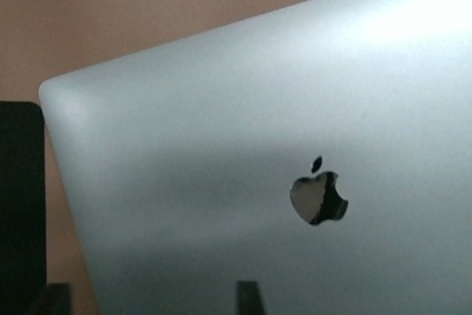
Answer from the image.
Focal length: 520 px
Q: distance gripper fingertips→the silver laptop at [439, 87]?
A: around 199mm
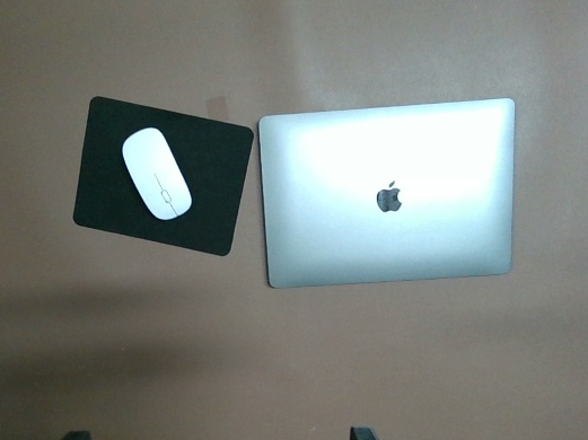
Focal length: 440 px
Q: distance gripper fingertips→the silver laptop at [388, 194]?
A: around 435mm
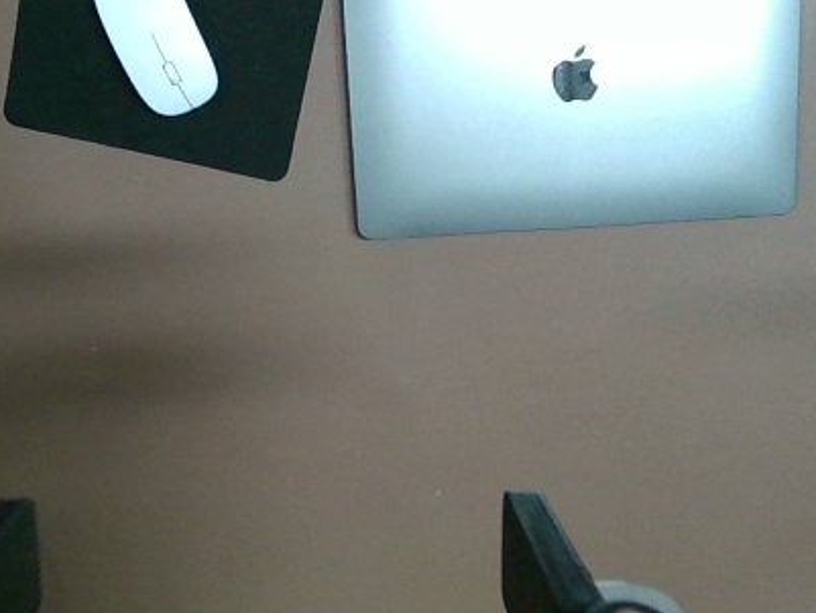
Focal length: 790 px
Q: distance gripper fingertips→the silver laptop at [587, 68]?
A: around 439mm
